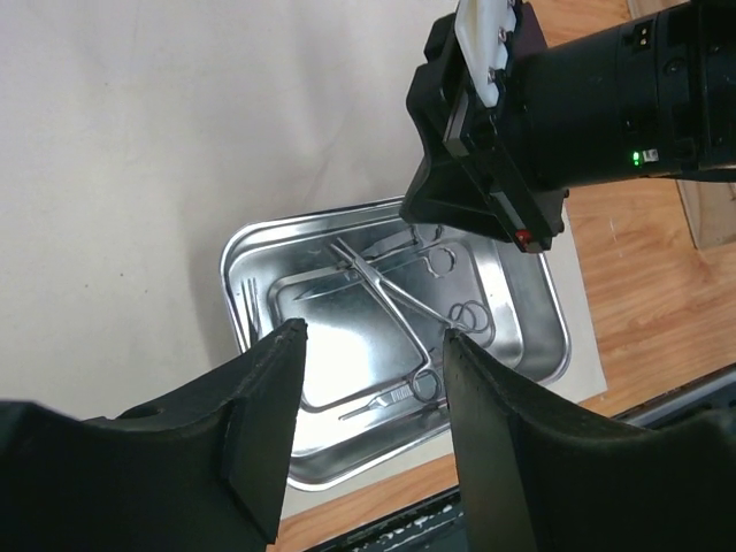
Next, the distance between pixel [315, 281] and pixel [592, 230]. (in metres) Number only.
0.290
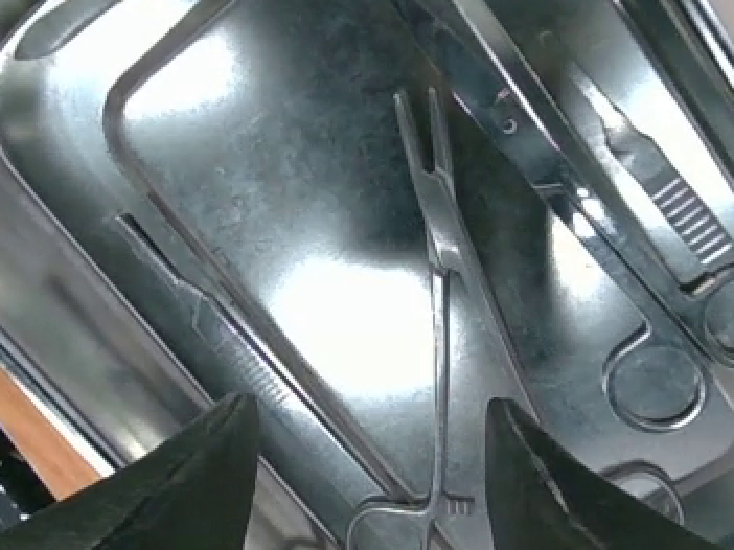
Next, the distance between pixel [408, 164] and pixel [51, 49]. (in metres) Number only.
0.092
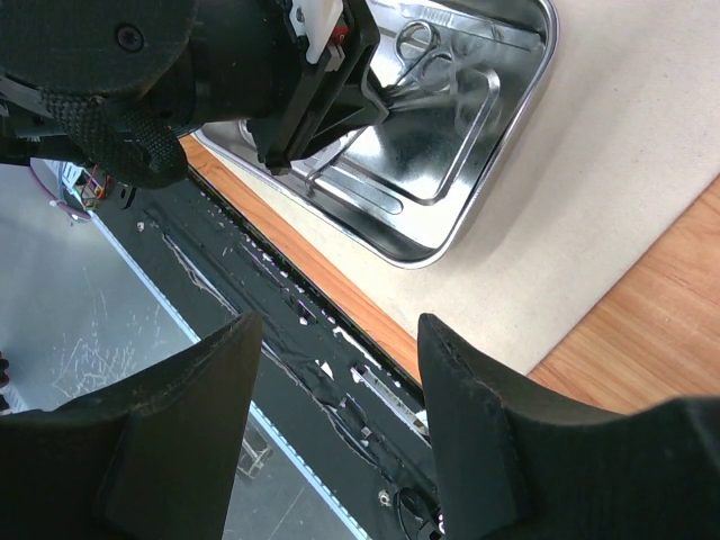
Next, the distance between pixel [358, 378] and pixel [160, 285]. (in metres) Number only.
0.242
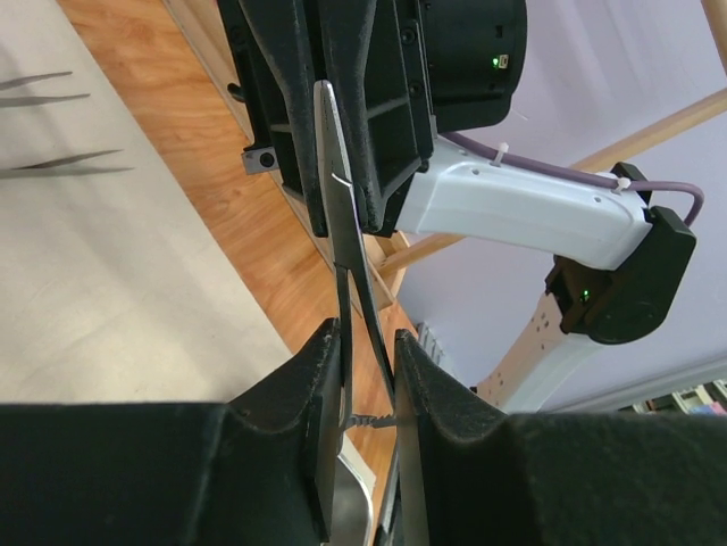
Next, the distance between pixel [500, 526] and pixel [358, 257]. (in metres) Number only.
0.080
